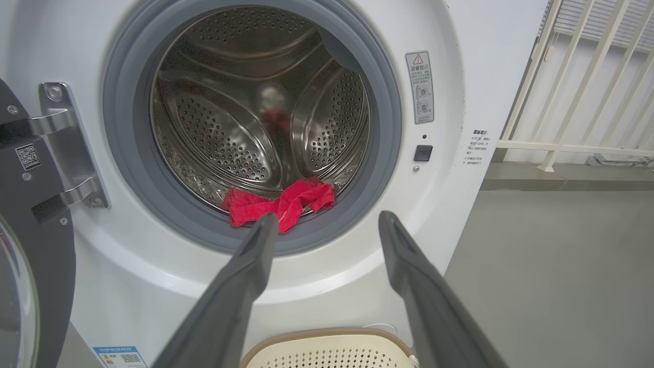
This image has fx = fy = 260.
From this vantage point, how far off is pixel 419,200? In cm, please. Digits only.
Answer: 37.0
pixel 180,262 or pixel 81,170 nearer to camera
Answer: pixel 81,170
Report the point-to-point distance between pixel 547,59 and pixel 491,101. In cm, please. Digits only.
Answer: 137.2
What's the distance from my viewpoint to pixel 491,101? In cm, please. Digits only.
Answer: 29.8
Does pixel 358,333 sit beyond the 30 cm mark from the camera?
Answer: yes
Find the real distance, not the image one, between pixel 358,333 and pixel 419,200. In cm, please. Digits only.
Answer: 25.8
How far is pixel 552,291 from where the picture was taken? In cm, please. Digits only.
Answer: 71.3
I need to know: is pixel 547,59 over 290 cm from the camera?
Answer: no
